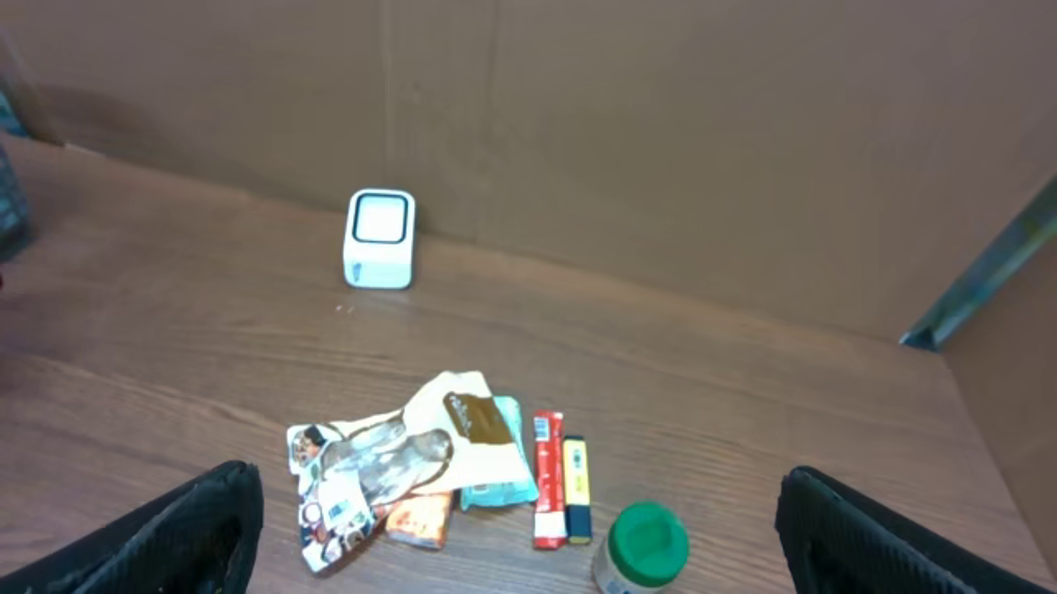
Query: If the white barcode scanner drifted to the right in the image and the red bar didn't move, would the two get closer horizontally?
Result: yes
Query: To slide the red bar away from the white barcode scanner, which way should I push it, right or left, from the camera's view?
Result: right
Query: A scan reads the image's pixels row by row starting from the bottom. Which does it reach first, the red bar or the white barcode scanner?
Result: the red bar
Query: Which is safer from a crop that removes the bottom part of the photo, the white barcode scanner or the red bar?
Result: the white barcode scanner
